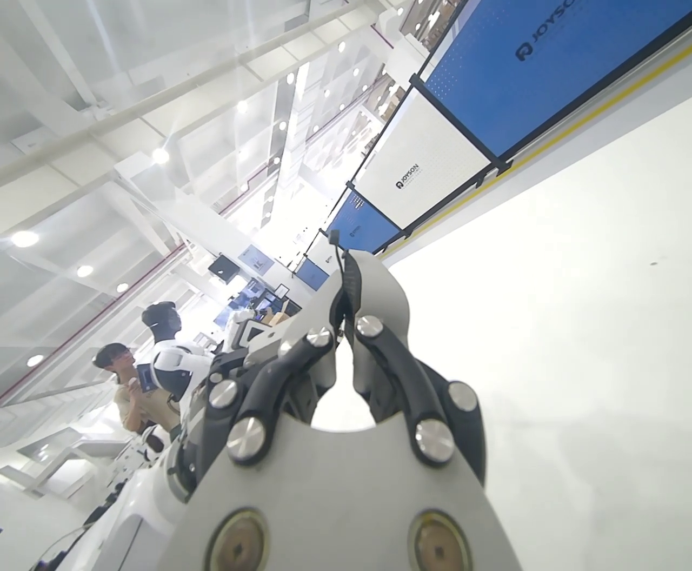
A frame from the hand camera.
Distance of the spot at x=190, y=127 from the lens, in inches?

I'd estimate 165.5 inches.

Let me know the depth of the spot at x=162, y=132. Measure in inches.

158.0 inches or so.

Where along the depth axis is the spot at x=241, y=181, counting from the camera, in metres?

Maybe 6.021 metres.

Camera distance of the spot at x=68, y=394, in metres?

The depth is 5.185 metres.

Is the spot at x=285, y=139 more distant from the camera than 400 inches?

No.

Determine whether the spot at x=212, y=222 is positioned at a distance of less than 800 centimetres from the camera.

Yes.

